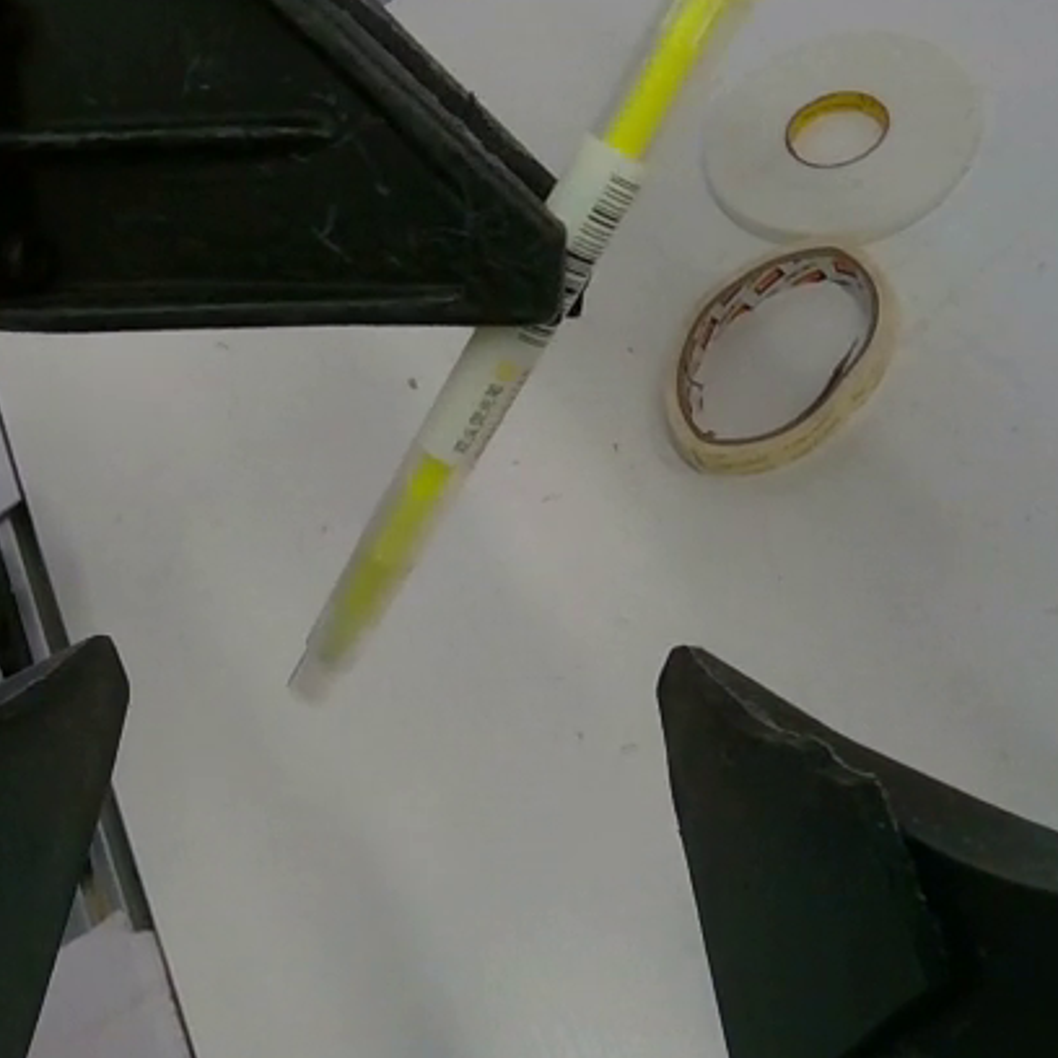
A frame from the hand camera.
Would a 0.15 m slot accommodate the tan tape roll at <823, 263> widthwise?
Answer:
Yes
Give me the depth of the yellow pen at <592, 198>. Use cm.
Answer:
Approximately 12.7 cm
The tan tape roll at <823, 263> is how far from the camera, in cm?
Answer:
Approximately 40.8 cm
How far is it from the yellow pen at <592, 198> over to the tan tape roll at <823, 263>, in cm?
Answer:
Approximately 32.1 cm
